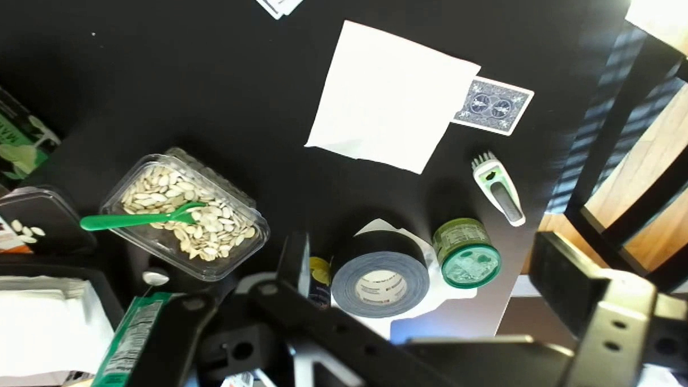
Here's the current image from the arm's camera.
> Out of the tub at pixel (158, 237) and the spot at pixel (58, 354), which one is the farther away?
spot at pixel (58, 354)
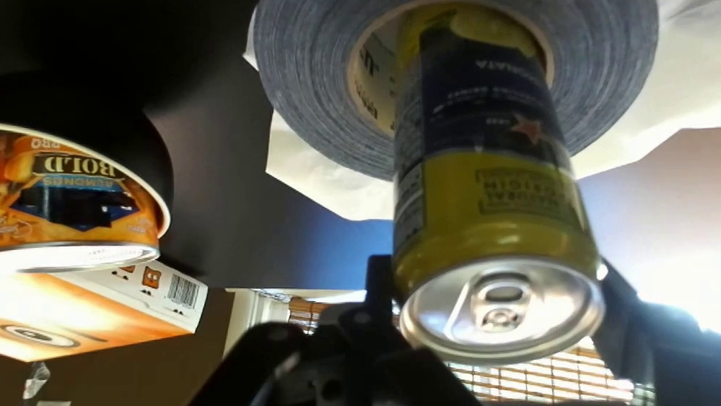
> Out of the almond can at pixel (63, 196) and the yellow can at pixel (503, 196), which one is the farther away?
almond can
